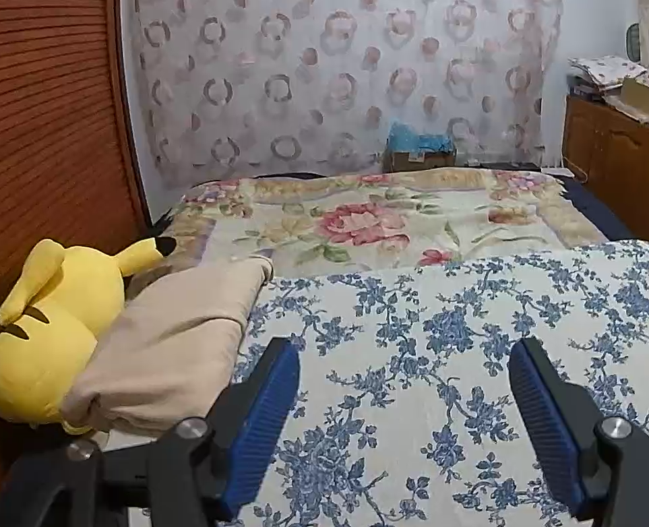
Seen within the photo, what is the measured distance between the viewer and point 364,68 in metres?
1.917

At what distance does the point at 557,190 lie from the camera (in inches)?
52.23

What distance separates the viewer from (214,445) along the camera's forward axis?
7.6 centimetres

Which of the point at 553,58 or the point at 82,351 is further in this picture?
the point at 553,58

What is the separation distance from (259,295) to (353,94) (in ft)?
5.814

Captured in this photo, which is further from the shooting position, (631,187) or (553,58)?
(553,58)

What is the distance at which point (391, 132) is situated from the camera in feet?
6.780

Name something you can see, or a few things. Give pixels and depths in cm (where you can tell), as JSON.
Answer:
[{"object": "yellow plush toy", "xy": [46, 329]}, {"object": "folded beige cloth", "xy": [172, 335], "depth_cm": 36.8}, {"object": "brown slatted wardrobe door", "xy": [18, 74]}, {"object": "bed", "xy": [477, 329], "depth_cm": 37.5}]

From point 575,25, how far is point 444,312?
7.362 ft

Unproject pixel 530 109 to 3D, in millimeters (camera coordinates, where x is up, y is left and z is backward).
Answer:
(840, -1095, -1931)

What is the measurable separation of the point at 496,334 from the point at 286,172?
1.928 metres

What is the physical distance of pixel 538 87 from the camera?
187.3cm

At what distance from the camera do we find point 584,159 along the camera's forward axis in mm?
1880

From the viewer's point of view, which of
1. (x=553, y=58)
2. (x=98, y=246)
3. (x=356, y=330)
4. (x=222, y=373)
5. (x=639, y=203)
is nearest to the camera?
(x=222, y=373)

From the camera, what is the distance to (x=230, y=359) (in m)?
0.365

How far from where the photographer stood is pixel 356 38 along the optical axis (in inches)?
72.39

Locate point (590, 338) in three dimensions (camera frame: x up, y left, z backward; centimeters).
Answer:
(-7.8, -25.3, -33.7)

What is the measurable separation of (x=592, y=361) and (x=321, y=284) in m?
0.297
